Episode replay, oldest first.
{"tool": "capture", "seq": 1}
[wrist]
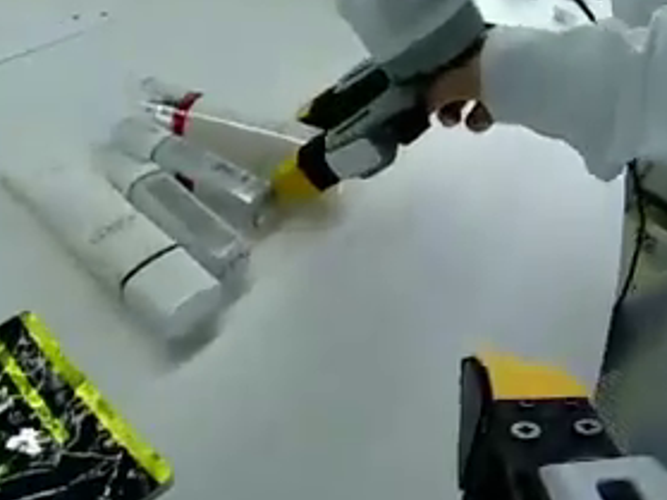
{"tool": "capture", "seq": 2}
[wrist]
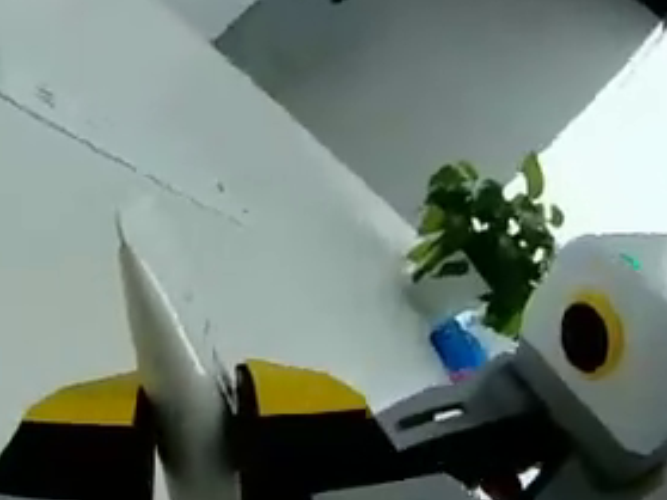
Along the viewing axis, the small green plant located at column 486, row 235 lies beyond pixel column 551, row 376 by 0.769 metres.
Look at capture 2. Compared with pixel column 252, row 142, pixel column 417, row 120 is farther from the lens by 2.127 metres.
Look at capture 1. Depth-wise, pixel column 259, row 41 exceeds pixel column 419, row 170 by 0.106 metres.
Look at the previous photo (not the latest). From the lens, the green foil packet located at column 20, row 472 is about 0.182 metres away.
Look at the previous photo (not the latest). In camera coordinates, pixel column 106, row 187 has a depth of 0.287 metres.
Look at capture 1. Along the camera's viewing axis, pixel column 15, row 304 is 0.239 metres out.
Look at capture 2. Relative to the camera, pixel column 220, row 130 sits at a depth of 0.595 metres.
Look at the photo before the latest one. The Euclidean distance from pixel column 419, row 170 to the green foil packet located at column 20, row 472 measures 0.350 metres.
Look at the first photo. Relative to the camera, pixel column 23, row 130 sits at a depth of 0.334 metres.
